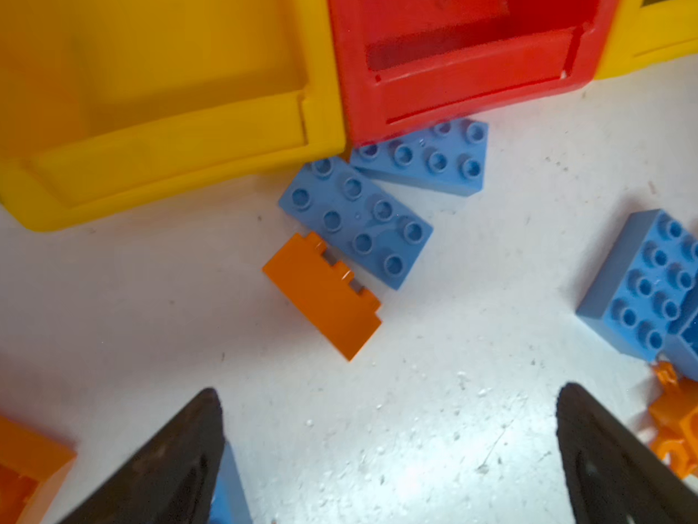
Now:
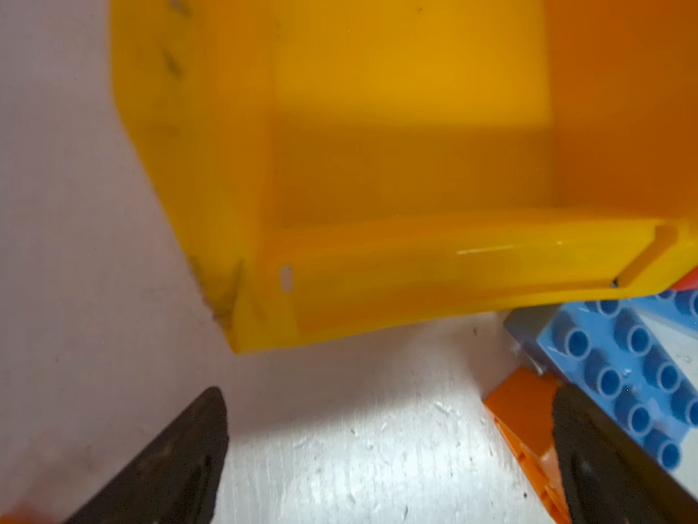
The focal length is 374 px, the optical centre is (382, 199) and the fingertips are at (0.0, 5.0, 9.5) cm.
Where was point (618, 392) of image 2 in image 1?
[340, 225]
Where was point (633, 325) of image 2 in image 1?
[347, 178]
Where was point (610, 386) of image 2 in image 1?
[337, 224]
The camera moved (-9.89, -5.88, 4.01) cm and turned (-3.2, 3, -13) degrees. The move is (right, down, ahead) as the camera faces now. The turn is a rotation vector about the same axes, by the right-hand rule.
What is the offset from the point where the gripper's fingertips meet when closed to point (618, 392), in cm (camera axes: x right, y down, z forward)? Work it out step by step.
Same point in image 1: (340, 225)
Lens distortion: small
With the camera's turn undone = (340, 225) rotated by (3.2, -3, 13) degrees = (318, 192)
Shift in x = 318 − 618 = -300 px
Pixels from centre = 318 − 382 = -64 px
Depth = (focal length × move right − pixels from centre × move ahead) ÷ shift = (374 × (-9.89) − (-64) × 4.01) ÷ (-300) = (-3698.86 − (-256.64)) ÷ (-300) = -3442.22 ÷ (-300) = 11.5 cm
Right of the camera ≈ 7.3 cm
Down from the camera ≈ 5.6 cm
Offset = (right, down, depth) − fingertips = (7.3, 5.6, 11.5) − (0.0, 5.0, 9.5) = (7.3, 0.6, 2.0) cm
Between the fingers? no
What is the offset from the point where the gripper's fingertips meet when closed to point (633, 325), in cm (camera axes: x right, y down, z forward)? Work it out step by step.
Same point in image 1: (347, 178)
Lens distortion: small
With the camera's turn undone = (347, 178) rotated by (3.2, -3, 13) degrees = (335, 147)
Shift in x = 335 − 633 = -298 px
Pixels from centre = 335 − 382 = -47 px
Depth = (focal length × move right − pixels from centre × move ahead) ÷ shift = (374 × (-9.89) − (-47) × 4.01) ÷ (-298) = (-3698.86 − (-188.47)) ÷ (-298) = -3510.39 ÷ (-298) = 11.8 cm
Right of the camera ≈ 7.9 cm
Down from the camera ≈ 3.8 cm
Offset = (right, down, depth) − fingertips = (7.9, 3.8, 11.8) − (0.0, 5.0, 9.5) = (7.9, -1.2, 2.3) cm
Between the fingers? no
